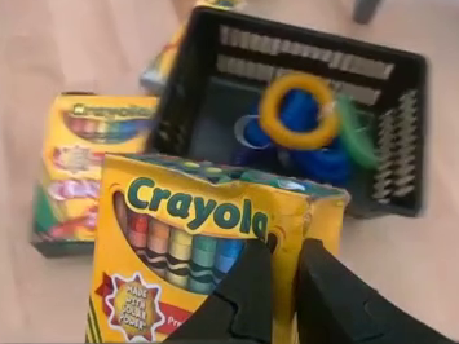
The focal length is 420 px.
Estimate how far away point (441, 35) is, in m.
0.351
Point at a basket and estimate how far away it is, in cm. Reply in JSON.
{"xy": [242, 48], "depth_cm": 28.5}
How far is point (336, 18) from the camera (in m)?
0.348
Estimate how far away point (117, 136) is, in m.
0.259
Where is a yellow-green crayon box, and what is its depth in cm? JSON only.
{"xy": [98, 124], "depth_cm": 26.1}
